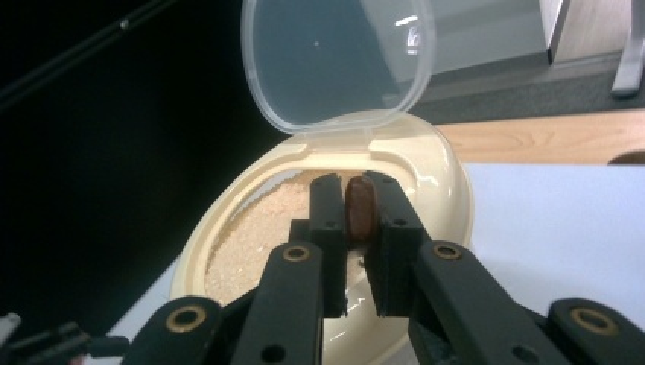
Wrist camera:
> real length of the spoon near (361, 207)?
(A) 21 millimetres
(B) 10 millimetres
A
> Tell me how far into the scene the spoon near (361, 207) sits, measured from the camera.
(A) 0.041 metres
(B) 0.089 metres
B
